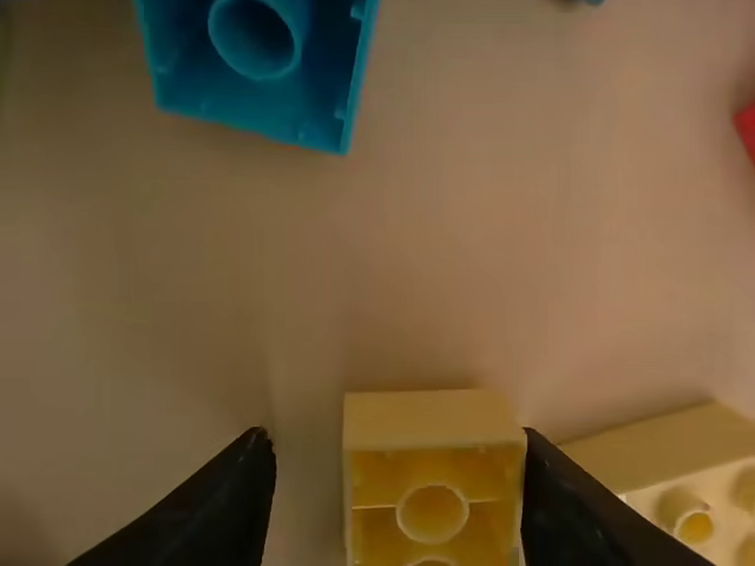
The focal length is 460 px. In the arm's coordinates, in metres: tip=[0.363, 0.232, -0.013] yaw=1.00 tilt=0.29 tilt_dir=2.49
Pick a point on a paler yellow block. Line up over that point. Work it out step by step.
Paler yellow block: at (667, 449)
Spot straight below the gripper: (390, 454)
Error right in the picture ≈ 0.060 m
Error up in the picture ≈ -0.002 m
Picture right, in the arm's axes = (cos(yaw), sin(yaw)) = (cos(1.00), sin(1.00)) = (0.540, 0.841)
Picture up, in the arm's axes = (-sin(yaw), cos(yaw)) = (-0.841, 0.540)
Move = error right × picture right + error up × picture up = 0.060 × (0.540, 0.841) + (-0.002) × (-0.841, 0.540) = (0.034, 0.049) m
Target = tip + move = (0.363, 0.232) + (0.034, 0.049) = (0.397, 0.281) m
Length of the move = √(0.034² + 0.049²) = 0.060 m
Already lined up (within 0.02 m)? 0.060 ≥ 0.02, so no
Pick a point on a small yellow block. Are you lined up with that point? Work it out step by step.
Small yellow block: at (429, 420)
Spot straight below the gripper: (390, 454)
Error right in the picture ≈ 0.008 m
Error up in the picture ≈ 0.010 m
Picture right, in the arm's axes = (cos(yaw), sin(yaw)) = (cos(1.00), sin(1.00)) = (0.540, 0.841)
Picture up, in the arm's axes = (-sin(yaw), cos(yaw)) = (-0.841, 0.540)
Move = error right × picture right + error up × picture up = 0.008 × (0.540, 0.841) + 0.010 × (-0.841, 0.540) = (-0.004, 0.012) m
Target = tip + move = (0.363, 0.232) + (-0.004, 0.012) = (0.359, 0.244) m
Length of the move = √((-0.004)² + 0.012²) = 0.013 m
Lined up (within 0.02 m)? 0.013 < 0.02, so yes
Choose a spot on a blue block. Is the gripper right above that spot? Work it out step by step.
Blue block: at (264, 78)
Spot straight below the gripper: (390, 454)
Error right in the picture ≈ -0.018 m
Error up in the picture ≈ 0.069 m
Picture right, in the arm's axes = (cos(yaw), sin(yaw)) = (cos(1.00), sin(1.00)) = (0.540, 0.841)
Picture up, in the arm's axes = (-sin(yaw), cos(yaw)) = (-0.841, 0.540)
Move = error right × picture right + error up × picture up = -0.018 × (0.540, 0.841) + 0.069 × (-0.841, 0.540) = (-0.068, 0.022) m
Target = tip + move = (0.363, 0.232) + (-0.068, 0.022) = (0.295, 0.254) m
Length of the move = √((-0.068)² + 0.022²) = 0.071 m
Lined up (within 0.02 m)? 0.071 ≥ 0.02, so no
